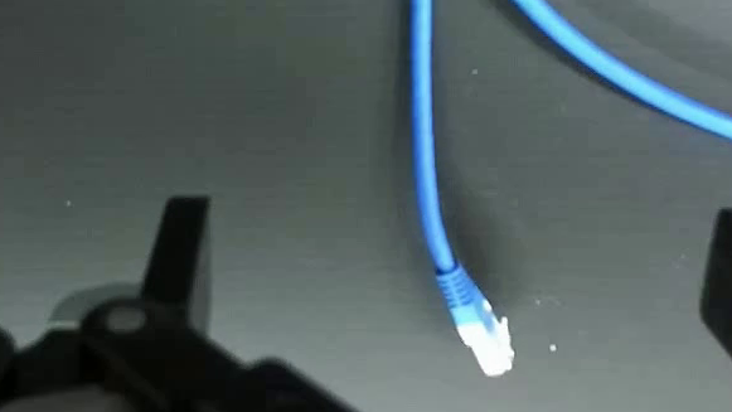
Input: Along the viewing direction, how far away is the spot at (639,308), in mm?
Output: 309
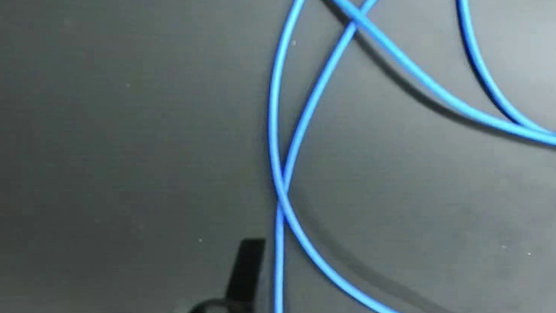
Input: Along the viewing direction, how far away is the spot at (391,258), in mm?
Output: 367
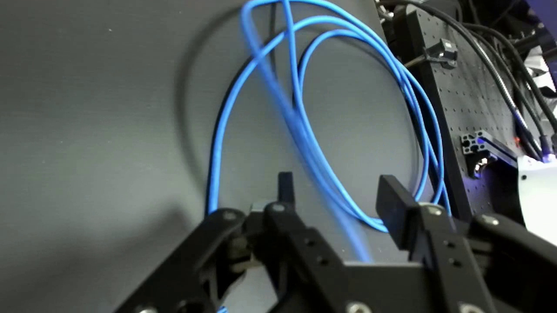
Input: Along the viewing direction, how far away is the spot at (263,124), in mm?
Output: 261
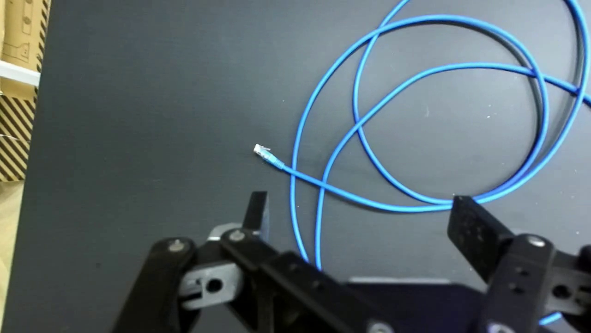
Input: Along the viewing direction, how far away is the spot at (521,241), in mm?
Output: 116
